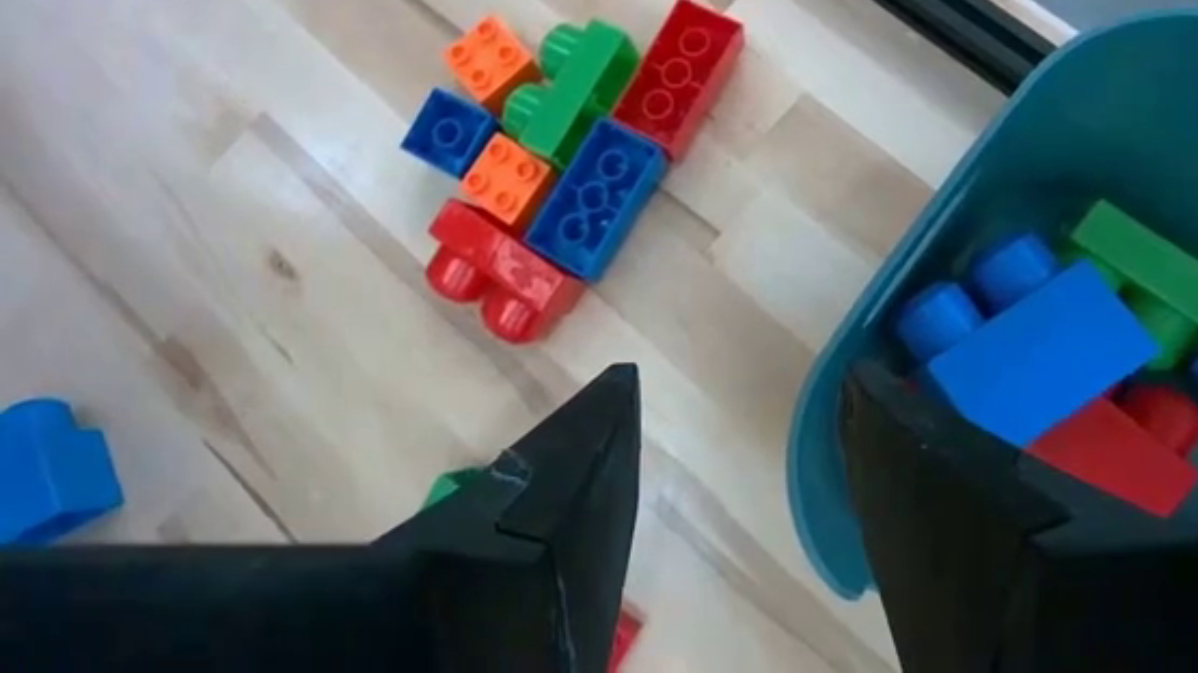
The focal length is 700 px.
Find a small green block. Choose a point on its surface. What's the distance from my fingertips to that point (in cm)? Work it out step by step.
Where the fingertips would meet: pixel (756, 398), depth ≈ 10.9 cm
Small green block: pixel (1125, 244), depth ≈ 25.4 cm
Forward = object depth - fingertip depth = 25.4 - 10.9 = 14.5 cm
Right of the fingertips ≈ 14.9 cm
Down from the fingertips ≈ -3.1 cm
Straight-line distance = sqrt(forward^2 + right^2 + down^2) = sqrt(14.5^2 + 14.9^2 + (-3.1)^2) = 21.0 cm
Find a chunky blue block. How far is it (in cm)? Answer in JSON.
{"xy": [59, 486], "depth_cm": 30.2}
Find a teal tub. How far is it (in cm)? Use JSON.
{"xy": [1192, 115], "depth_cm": 21.0}
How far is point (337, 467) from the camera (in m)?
0.318
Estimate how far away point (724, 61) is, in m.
0.304
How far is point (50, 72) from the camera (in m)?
0.373
